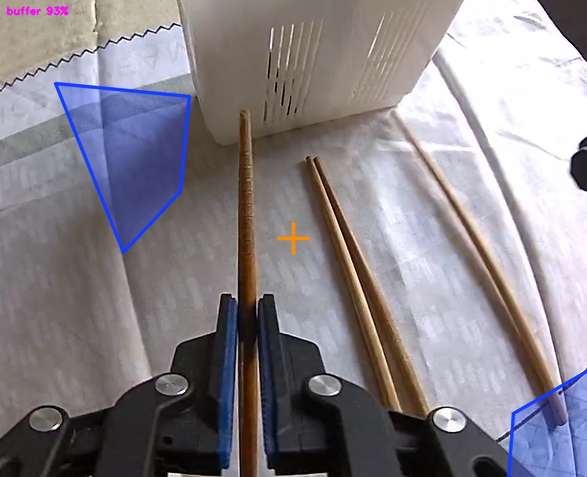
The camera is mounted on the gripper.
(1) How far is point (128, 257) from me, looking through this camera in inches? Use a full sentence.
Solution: Point (128, 257) sits 8.2 in from the camera.
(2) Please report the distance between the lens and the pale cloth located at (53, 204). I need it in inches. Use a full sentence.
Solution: The camera is separated from the pale cloth located at (53, 204) by 8.3 in.
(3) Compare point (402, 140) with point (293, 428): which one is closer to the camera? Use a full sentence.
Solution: Of point (402, 140) and point (293, 428), the lower depth value goes to point (293, 428).
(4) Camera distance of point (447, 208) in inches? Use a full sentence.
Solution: Point (447, 208) sits 9.4 in from the camera.
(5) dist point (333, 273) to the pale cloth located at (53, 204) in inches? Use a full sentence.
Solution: distance from point (333, 273) to the pale cloth located at (53, 204) is roughly 6.7 in
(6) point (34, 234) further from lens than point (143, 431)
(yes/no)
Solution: Yes.
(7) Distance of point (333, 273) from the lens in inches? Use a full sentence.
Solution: Point (333, 273) appears at a camera distance of 8.7 in.
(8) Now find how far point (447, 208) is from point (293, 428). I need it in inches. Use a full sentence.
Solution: distance from point (293, 428) to point (447, 208) is roughly 7.8 in
